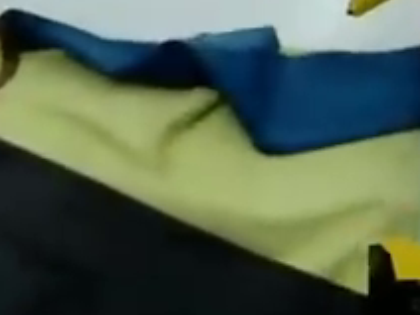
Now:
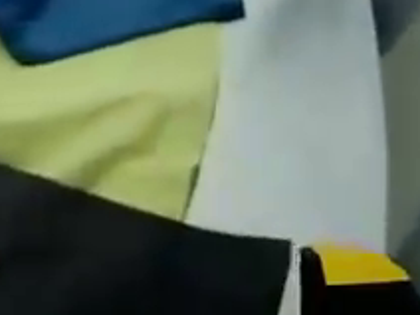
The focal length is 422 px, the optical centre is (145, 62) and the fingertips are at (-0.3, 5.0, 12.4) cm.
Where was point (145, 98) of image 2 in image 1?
[379, 203]
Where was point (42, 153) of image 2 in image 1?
[297, 249]
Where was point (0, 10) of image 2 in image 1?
[242, 96]
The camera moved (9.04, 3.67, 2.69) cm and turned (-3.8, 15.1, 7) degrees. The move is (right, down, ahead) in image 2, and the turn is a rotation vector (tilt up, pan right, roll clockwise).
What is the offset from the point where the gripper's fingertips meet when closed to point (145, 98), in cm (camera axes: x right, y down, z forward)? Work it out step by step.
In image 1: (379, 203)
Lens distortion: too large to triangulate
Depth by eye ≈ 23.1 cm
Right of the camera = (x - centre x) · depth / focal length = (145 - 145) · 23.1 / 422 = 0.0 cm
Down from the camera = (y - centre y) · depth / focal length = (98 - 62) · 23.1 / 422 = 2.0 cm
From the fingertips = (right, down, depth) - fingertips = (0.0, 2.0, 23.1) - (-0.3, 5.0, 12.4) = (0.3, -3.0, 10.7) cm
Between the fingers? no
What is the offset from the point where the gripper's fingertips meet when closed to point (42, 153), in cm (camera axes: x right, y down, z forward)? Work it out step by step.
In image 1: (297, 249)
Lens distortion: too large to triangulate
Depth by eye ≈ 20.8 cm
Right of the camera ≈ -5.3 cm
Down from the camera ≈ 4.6 cm
From the fingertips = (right, down, depth) - fingertips = (-5.3, 4.6, 20.8) - (-0.3, 5.0, 12.4) = (-5.0, -0.4, 8.4) cm
Between the fingers? no
